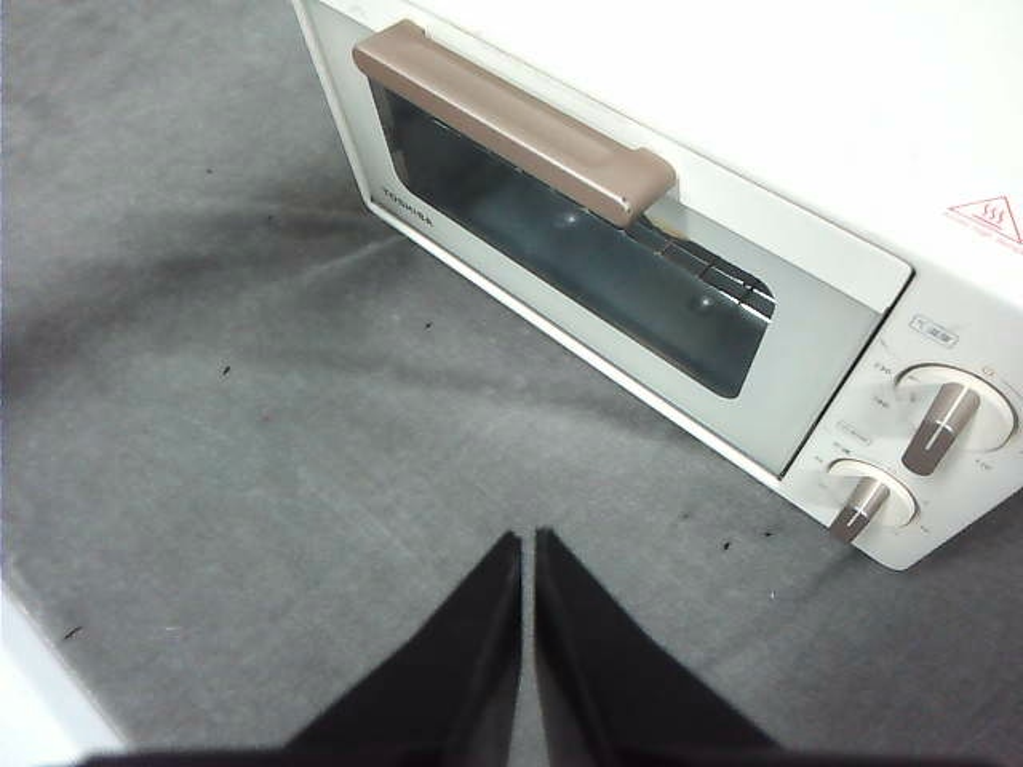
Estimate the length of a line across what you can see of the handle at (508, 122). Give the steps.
True size ~ 2.5 cm
Endpoints: (492, 151), (526, 93)
Size in pixels = sqrt((526 - 492)**2 + (151 - 93)**2) = 67 px
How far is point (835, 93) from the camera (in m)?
0.232
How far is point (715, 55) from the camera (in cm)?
24.4
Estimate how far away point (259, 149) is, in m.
0.537
